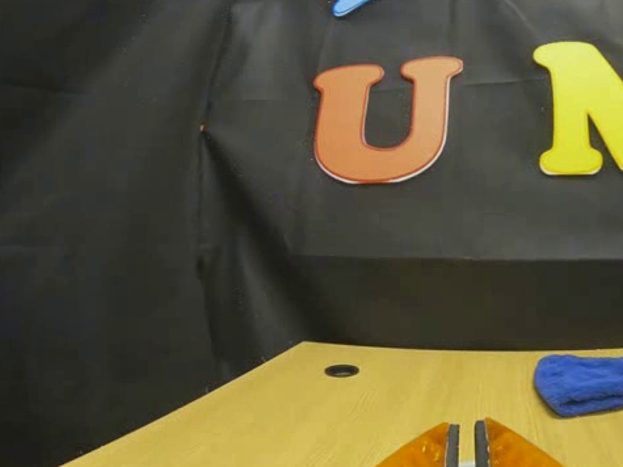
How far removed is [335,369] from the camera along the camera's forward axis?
62.6 centimetres

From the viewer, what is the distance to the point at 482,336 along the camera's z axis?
64.7 cm

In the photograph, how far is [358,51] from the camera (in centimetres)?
83.4

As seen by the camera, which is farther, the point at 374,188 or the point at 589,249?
the point at 374,188

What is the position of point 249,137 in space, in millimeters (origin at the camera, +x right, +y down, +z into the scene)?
(-146, -234, 899)

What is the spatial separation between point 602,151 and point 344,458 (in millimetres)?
648

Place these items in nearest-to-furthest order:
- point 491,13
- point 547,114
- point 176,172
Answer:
1. point 547,114
2. point 491,13
3. point 176,172

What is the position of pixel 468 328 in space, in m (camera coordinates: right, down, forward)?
(0.262, 0.186, 0.659)

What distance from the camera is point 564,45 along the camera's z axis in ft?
1.979

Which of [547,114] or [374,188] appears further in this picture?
[374,188]

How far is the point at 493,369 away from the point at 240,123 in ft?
2.484

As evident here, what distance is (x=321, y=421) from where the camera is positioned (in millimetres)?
431

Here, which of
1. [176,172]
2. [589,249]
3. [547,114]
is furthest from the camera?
[176,172]

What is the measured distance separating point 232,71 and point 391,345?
785mm

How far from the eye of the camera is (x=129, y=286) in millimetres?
767

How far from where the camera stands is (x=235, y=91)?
0.932 meters

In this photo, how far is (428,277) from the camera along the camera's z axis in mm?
696

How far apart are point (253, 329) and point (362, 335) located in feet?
0.843

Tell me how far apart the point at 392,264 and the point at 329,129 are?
33.7 centimetres

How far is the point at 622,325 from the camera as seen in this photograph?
20.71 inches

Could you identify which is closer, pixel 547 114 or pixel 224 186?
pixel 547 114

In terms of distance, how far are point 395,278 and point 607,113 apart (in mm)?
508

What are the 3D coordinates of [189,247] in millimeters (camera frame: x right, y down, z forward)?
(-270, 30, 890)
